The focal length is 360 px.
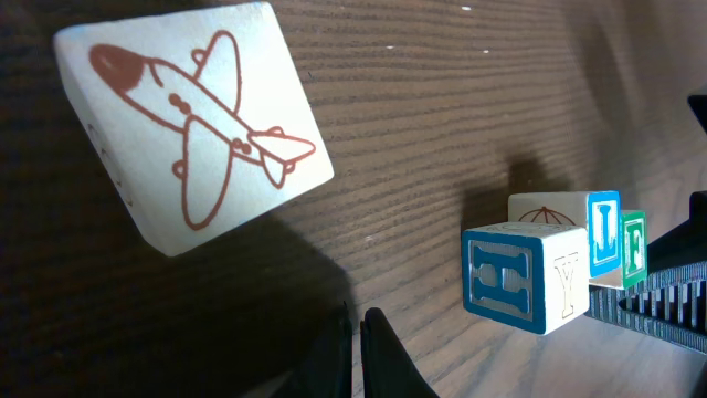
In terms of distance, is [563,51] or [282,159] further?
[563,51]

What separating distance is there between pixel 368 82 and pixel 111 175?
0.069 metres

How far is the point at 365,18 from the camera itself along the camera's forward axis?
0.342ft

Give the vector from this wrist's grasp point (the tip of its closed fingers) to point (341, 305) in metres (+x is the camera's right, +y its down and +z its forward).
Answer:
(-0.003, -0.006, -0.003)

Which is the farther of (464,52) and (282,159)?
(464,52)

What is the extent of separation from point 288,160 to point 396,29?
75 mm

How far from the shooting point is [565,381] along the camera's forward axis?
17.5 cm

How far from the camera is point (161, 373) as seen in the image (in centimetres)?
7.3

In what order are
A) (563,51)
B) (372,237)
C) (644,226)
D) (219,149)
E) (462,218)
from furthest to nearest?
(563,51) > (644,226) > (462,218) > (372,237) > (219,149)

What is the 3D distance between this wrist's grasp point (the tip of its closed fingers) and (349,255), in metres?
0.019

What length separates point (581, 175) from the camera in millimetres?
187

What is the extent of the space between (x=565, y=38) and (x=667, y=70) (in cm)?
17.4

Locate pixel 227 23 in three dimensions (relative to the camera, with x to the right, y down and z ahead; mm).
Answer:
(-19, -26, 52)

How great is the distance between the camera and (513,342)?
0.488ft

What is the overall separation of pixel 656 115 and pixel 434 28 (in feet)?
0.787

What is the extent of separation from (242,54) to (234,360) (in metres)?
0.066

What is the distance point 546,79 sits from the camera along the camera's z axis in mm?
166

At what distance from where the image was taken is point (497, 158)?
0.143 m

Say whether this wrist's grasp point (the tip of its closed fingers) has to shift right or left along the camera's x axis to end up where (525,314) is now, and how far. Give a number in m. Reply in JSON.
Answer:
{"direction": "right", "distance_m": 0.053}

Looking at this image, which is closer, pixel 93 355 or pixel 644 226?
pixel 93 355

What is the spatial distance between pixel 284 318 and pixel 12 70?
7.2 cm

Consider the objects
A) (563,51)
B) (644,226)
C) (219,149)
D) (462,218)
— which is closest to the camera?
(219,149)

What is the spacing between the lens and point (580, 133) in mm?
187

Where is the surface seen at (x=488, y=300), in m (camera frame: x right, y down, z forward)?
(0.045, 0.034, 0.121)

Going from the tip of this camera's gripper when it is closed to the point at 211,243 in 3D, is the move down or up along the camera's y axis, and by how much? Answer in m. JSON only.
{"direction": "up", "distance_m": 0.024}

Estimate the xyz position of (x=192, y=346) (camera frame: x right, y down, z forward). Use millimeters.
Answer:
(-35, 32, 77)

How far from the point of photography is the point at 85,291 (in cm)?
6.6
